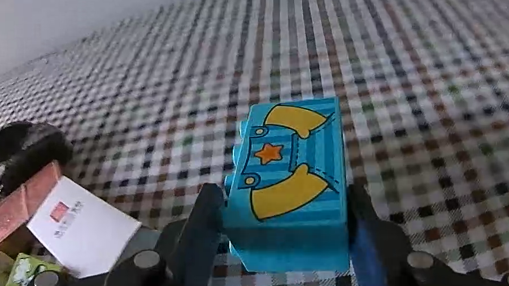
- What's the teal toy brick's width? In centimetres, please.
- 3.8 centimeters
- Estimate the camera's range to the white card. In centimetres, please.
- It's 13.9 centimeters away.
